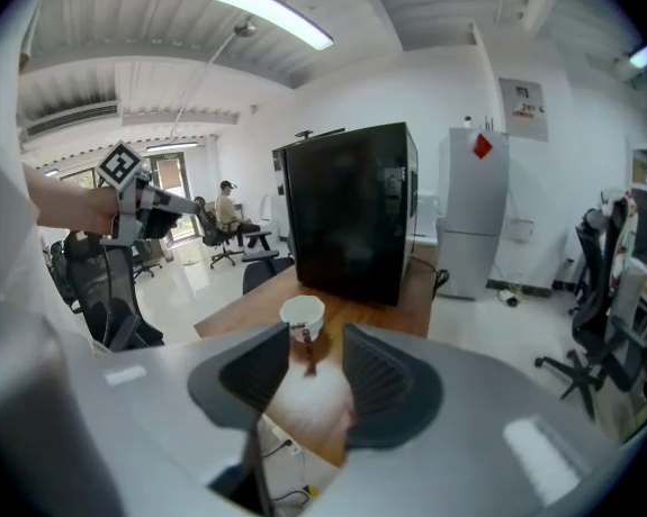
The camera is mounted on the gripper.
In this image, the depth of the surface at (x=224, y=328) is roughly 44.1 cm.
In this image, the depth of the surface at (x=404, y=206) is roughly 34.1 cm.
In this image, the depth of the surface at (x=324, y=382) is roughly 30.4 cm.
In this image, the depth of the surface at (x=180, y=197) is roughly 22.3 cm.
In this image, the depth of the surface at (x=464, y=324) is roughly 113.0 cm.
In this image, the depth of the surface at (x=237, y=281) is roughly 214.3 cm.
